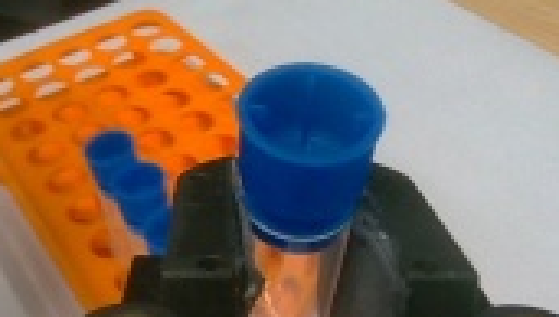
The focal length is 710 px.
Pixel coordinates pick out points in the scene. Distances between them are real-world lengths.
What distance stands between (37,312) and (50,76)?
13.1 cm

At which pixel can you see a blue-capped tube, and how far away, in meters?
(295, 282), 0.086 meters

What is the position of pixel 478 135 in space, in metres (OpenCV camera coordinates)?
(0.107, -0.012, 0.398)

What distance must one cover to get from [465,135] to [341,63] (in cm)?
9.5

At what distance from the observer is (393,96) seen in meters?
0.426

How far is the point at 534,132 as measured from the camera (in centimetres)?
40.0

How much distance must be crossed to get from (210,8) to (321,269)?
1.446ft

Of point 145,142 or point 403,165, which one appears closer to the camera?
point 145,142

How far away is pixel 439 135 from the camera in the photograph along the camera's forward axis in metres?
0.398

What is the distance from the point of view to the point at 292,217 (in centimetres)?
7.8

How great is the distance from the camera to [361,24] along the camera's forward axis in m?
0.487

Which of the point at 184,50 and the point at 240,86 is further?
the point at 184,50

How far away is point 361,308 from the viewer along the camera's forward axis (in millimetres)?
84

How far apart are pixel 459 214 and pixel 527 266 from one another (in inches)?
1.62

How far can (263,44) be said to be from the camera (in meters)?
0.471

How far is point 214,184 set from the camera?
0.091m

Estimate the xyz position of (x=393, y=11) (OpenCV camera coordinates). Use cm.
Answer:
(7.7, -10.0, 49.8)
